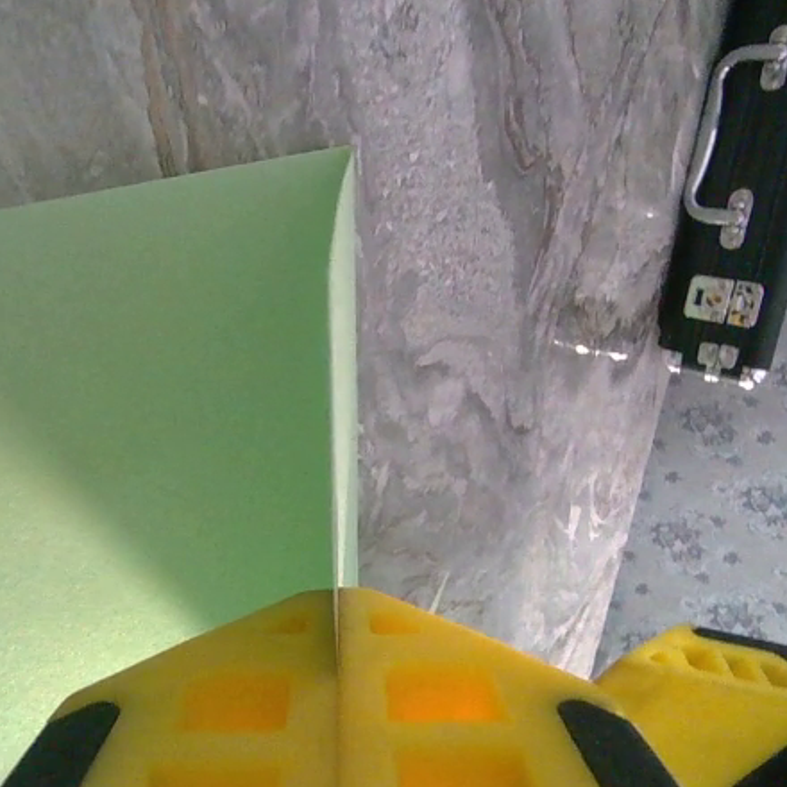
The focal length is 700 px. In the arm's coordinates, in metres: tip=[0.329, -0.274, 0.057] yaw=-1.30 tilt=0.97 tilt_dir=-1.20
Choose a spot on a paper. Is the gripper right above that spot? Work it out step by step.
Paper: pixel (99, 473)
Going straight down, the gripper lands at: (129, 530)
Gap right in the image ≈ -0.004 m
Gap up in the image ≈ 0.012 m
Image right, in the arm's axes = (cos(yaw), sin(yaw)) = (cos(-1.30), sin(-1.30)) = (0.267, -0.964)
Image up, in the arm's axes = (-sin(yaw), cos(yaw)) = (0.964, 0.267)
Move = gap right × image right + gap up × image up = -0.004 × (0.267, -0.964) + 0.012 × (0.964, 0.267) = (0.011, 0.007) m
Target = tip + move = (0.329, -0.274) + (0.011, 0.007) = (0.340, -0.267) m
Length of the move = √(0.011² + 0.007²) = 0.013 m
Lined up (within 0.02 m)? 0.013 < 0.02, so yes
